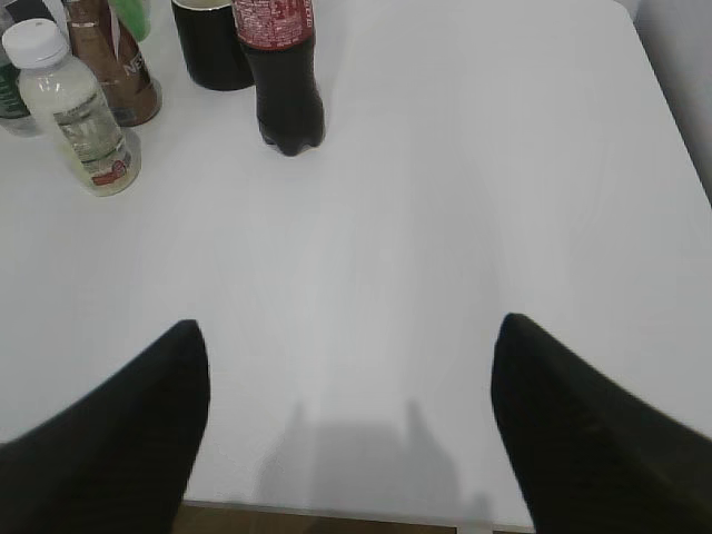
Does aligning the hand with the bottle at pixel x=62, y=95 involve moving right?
No.
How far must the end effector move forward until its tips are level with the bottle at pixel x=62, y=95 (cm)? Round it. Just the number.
32
